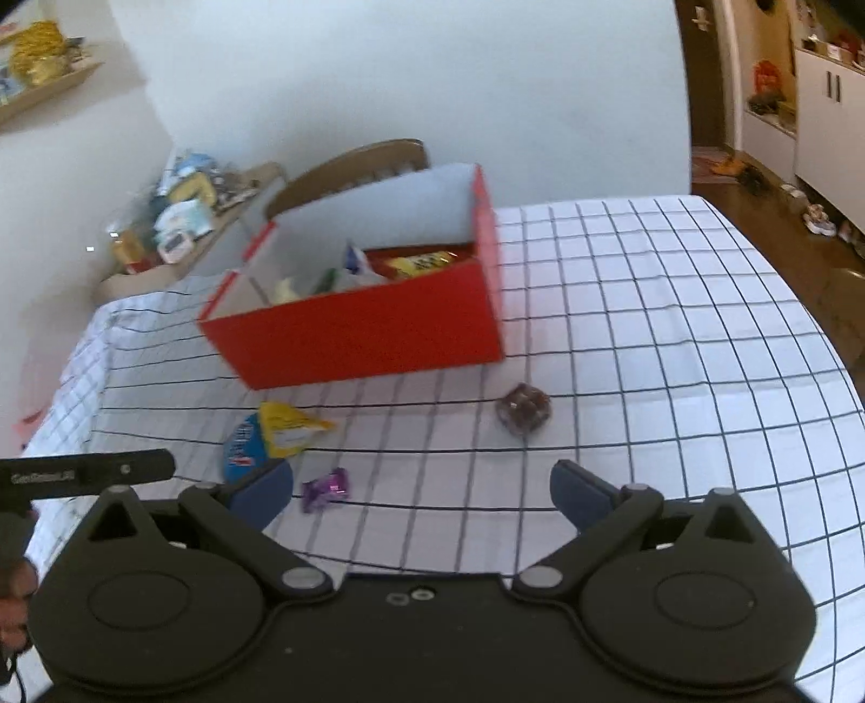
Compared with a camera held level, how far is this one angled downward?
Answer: About 43°.
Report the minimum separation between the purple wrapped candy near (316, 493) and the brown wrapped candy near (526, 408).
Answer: About 13 centimeters.
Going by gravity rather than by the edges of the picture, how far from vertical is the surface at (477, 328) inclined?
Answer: About 4°.
